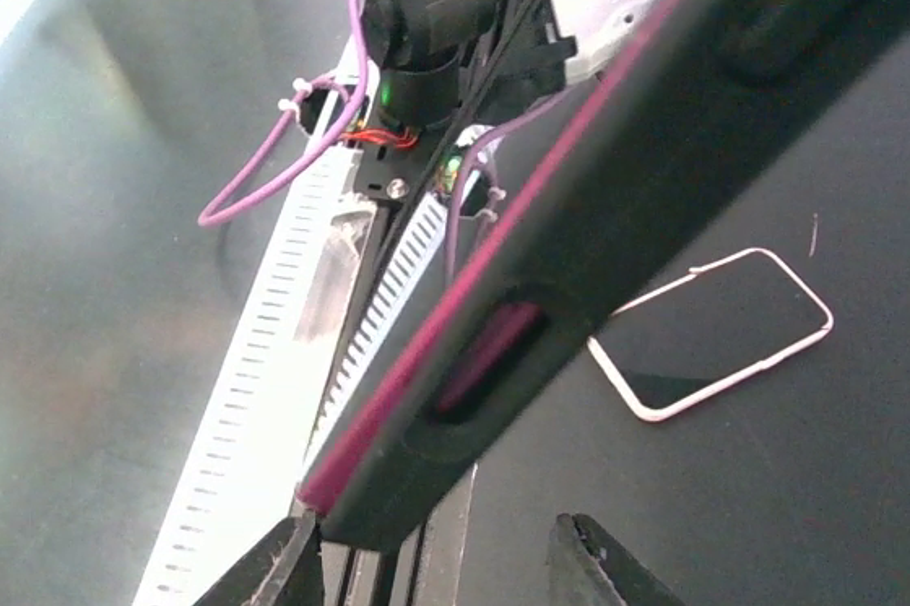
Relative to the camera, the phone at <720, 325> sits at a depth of 41.6 cm.
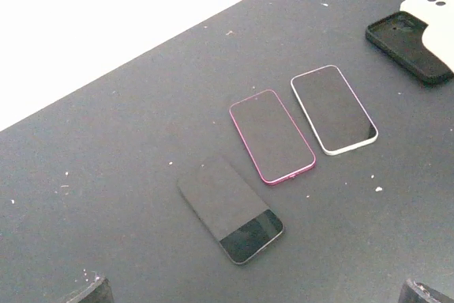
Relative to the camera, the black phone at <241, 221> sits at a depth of 35.8 cm.
